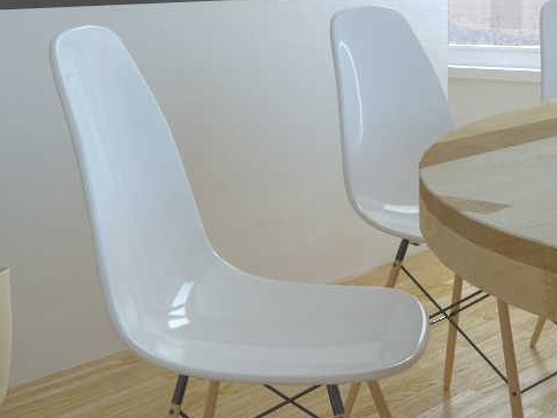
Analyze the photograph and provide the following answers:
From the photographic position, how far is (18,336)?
99.2 inches

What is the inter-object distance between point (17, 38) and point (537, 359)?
1.51m

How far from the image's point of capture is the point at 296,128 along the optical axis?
125 inches

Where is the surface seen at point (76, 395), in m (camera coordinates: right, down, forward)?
(-0.48, 0.44, 2.48)

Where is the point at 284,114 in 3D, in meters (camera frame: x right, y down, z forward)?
(0.02, -0.28, 3.13)

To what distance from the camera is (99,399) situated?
8.07ft

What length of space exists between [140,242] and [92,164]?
0.62ft

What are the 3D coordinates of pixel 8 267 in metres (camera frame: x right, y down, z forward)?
(-0.64, 0.14, 2.47)

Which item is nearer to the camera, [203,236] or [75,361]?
[203,236]

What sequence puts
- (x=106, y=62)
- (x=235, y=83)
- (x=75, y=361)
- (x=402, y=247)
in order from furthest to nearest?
(x=235, y=83) → (x=75, y=361) → (x=402, y=247) → (x=106, y=62)

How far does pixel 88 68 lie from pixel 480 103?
11.8 feet

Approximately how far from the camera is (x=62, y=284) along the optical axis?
260cm

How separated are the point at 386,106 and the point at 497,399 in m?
0.73

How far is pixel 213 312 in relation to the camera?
5.27 feet

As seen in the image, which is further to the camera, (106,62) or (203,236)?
(203,236)

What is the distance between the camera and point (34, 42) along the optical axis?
243 cm

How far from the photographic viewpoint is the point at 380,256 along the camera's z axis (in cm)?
357

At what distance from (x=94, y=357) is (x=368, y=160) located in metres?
0.97

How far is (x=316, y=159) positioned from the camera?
3264 millimetres

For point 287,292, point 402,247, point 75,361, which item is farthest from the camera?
point 75,361

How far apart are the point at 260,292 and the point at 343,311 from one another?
147mm

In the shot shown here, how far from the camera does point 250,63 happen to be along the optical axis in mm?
2990

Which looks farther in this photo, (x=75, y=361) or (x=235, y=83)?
(x=235, y=83)
